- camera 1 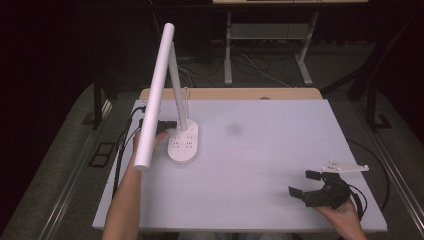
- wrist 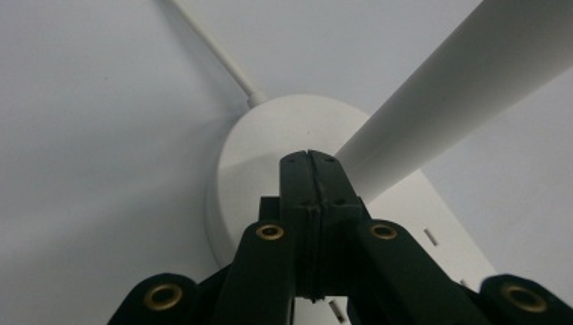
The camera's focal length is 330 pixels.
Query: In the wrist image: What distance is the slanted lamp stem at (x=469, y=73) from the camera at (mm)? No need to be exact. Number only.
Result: 72
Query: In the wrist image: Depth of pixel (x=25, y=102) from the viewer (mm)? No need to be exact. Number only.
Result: 138
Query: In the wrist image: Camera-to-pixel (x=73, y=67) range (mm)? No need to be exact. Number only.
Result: 153
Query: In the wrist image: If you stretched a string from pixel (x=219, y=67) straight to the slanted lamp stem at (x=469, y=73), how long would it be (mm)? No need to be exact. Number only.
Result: 140
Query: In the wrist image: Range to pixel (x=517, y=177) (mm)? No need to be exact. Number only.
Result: 234
